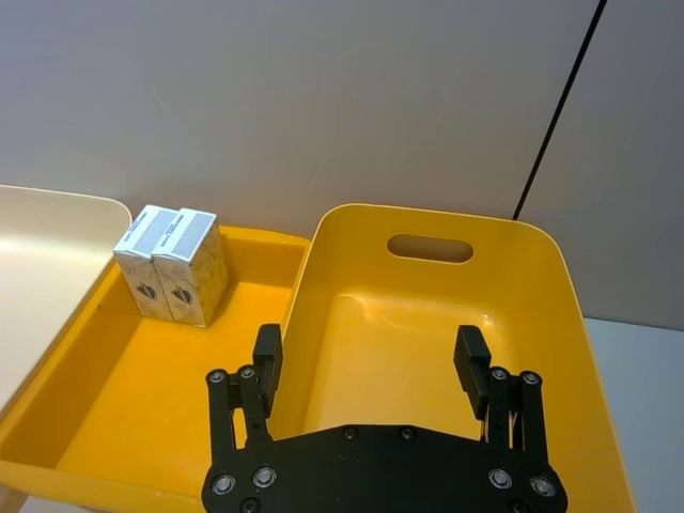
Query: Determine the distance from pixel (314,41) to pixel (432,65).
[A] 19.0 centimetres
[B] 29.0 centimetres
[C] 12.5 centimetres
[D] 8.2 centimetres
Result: [D]
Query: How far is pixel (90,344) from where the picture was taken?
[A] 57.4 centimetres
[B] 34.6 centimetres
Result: [B]
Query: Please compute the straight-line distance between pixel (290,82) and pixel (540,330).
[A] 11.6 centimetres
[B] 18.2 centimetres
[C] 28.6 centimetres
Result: [C]
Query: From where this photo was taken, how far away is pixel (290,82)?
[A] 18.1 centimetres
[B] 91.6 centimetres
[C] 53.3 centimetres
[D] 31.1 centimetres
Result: [D]
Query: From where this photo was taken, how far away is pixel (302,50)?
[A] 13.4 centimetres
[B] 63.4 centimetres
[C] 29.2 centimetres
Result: [C]
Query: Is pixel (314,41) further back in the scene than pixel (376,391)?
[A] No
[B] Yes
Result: [A]
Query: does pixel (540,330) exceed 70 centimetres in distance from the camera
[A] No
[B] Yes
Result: [A]
